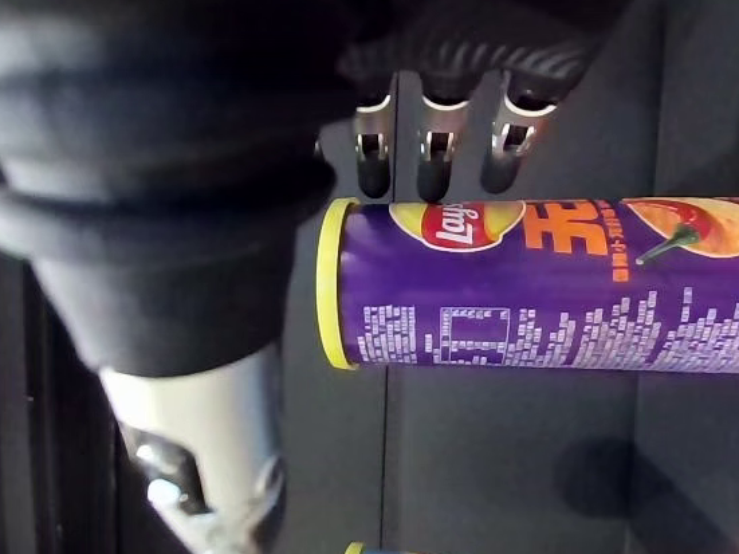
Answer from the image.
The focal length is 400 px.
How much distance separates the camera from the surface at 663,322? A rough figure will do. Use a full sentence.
The range from the camera to the surface at 663,322 is 4 in.
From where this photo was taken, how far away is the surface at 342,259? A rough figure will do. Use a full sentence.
The photo places the surface at 342,259 at a depth of 5 in.
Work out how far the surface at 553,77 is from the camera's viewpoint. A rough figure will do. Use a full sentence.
In this image, the depth of the surface at 553,77 is roughly 3 in.
